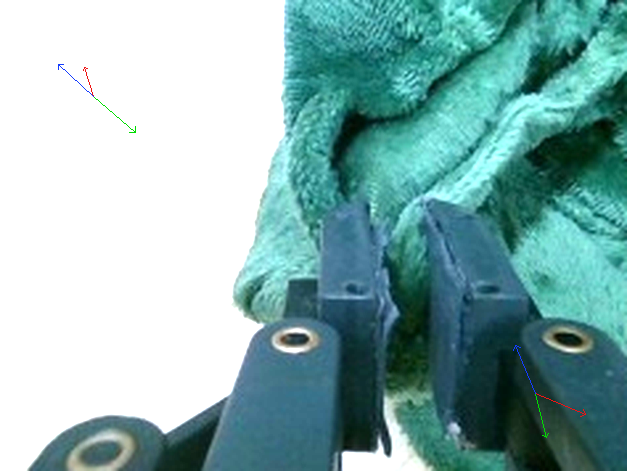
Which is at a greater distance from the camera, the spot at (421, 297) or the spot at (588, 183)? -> the spot at (588, 183)
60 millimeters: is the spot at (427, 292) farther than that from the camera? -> yes
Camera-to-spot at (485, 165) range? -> around 100 millimeters
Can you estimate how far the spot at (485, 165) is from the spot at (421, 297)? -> around 26 millimeters
